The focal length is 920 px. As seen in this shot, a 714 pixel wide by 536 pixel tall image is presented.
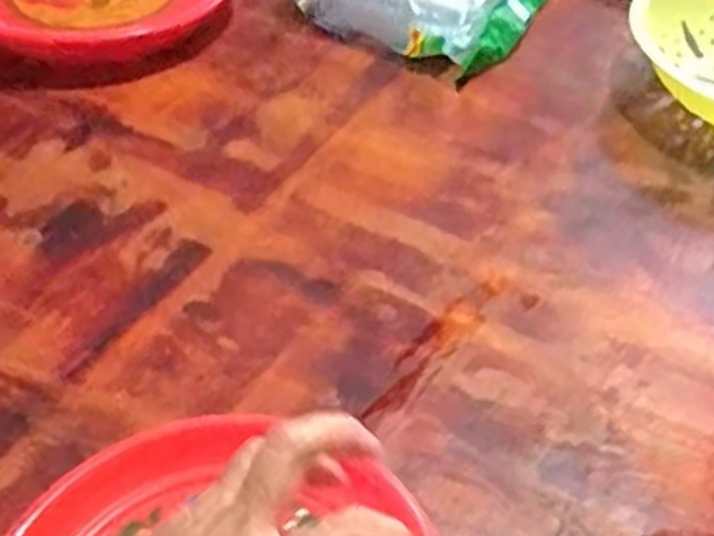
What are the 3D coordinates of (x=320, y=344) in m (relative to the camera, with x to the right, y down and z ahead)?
(-0.023, 0.050, 0.609)

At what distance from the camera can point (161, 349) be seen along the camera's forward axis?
60.5 cm

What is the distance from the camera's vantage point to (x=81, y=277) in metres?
0.649

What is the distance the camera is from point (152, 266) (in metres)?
0.656

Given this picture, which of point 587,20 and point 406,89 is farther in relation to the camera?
point 587,20

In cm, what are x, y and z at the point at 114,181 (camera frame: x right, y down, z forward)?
(-18.6, -6.7, 72.0)

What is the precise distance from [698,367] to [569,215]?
0.159 metres

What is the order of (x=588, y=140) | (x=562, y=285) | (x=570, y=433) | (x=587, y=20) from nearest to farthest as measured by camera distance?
(x=570, y=433), (x=562, y=285), (x=588, y=140), (x=587, y=20)

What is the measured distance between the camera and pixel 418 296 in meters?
0.637

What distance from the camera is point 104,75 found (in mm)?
804

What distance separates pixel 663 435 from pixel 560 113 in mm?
333

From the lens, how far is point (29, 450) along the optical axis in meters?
0.553

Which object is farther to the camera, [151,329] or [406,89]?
[406,89]

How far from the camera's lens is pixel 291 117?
0.776 metres

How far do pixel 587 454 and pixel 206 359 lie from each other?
24.6 cm

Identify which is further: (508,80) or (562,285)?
(508,80)

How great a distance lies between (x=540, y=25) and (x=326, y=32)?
0.694ft

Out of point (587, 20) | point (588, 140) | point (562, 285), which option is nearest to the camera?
point (562, 285)

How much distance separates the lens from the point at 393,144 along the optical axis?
29.62 inches

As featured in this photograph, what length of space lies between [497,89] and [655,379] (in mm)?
331

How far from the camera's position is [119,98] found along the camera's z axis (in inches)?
30.94

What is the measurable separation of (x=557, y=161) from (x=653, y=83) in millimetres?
156

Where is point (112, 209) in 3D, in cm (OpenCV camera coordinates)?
(-18.3, -4.5, 70.4)
